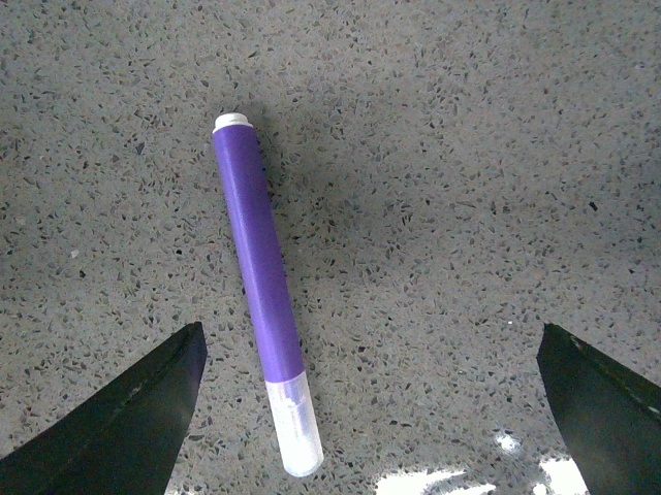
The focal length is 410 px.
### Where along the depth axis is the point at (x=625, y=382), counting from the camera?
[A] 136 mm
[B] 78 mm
[B] 78 mm

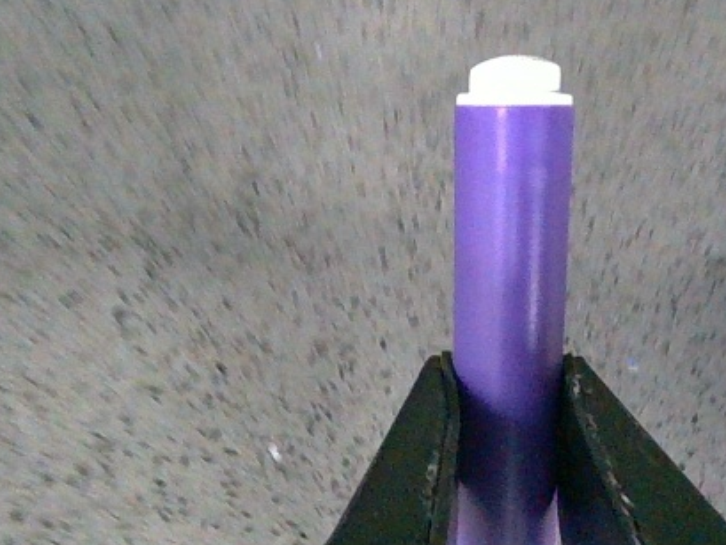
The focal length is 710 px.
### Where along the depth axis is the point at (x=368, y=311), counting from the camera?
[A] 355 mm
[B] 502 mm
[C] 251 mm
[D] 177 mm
[D] 177 mm

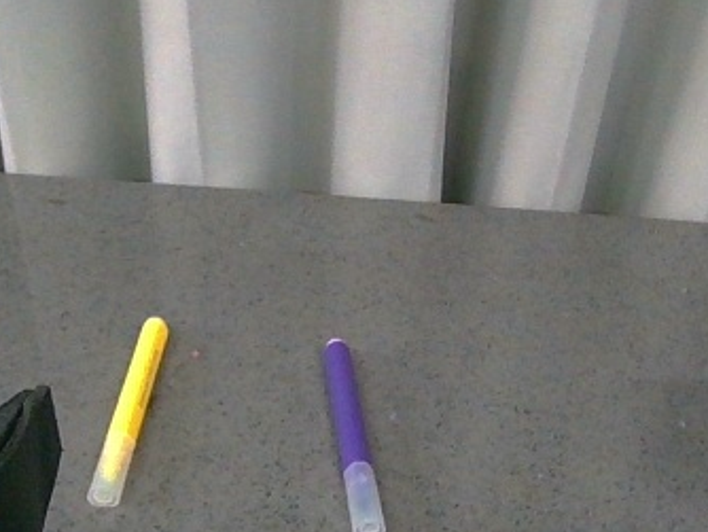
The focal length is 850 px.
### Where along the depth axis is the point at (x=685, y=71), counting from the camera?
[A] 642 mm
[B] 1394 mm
[A] 642 mm

